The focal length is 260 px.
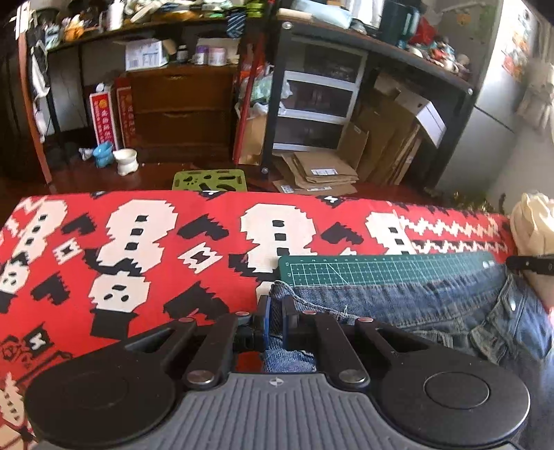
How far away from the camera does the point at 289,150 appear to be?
1.393 m

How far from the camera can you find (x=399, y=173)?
4.180 feet

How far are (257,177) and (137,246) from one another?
0.997 meters

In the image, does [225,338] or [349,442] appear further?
[225,338]

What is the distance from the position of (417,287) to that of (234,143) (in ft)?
3.476

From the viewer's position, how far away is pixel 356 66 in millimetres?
1090

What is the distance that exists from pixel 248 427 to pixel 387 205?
30.5 cm

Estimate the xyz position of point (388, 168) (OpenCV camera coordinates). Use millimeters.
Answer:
(571, -377, 1204)

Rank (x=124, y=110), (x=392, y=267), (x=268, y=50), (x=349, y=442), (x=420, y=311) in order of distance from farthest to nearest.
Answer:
(x=124, y=110) → (x=268, y=50) → (x=392, y=267) → (x=420, y=311) → (x=349, y=442)

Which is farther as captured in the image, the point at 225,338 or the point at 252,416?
the point at 225,338

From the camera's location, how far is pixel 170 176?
1.118m

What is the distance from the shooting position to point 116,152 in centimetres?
105.5

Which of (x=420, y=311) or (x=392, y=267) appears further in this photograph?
(x=392, y=267)

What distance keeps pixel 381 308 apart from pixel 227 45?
1164mm

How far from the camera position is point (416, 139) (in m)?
1.107

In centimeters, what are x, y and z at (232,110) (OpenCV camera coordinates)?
(-20.3, -58.4, 103.9)

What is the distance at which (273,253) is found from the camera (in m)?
0.217

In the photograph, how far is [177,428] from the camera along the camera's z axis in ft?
0.132

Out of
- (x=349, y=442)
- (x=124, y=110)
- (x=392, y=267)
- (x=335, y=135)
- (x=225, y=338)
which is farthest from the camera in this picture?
(x=335, y=135)

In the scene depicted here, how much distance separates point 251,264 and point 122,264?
0.355 feet

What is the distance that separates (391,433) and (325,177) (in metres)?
1.222

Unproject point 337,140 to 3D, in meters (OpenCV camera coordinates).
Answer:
(0.352, -0.591, 1.403)

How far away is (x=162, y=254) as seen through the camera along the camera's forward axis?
196 millimetres
